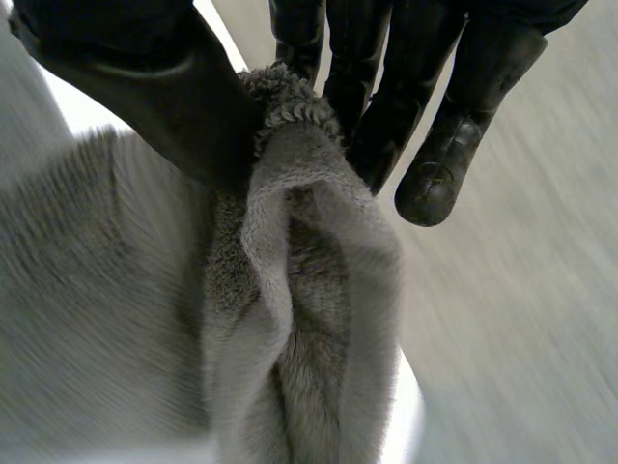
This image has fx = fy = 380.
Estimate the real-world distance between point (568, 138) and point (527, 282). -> ~20 cm
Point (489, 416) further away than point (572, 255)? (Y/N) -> Y
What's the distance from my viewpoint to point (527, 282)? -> ~53 cm
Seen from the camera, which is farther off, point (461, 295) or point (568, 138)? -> point (461, 295)
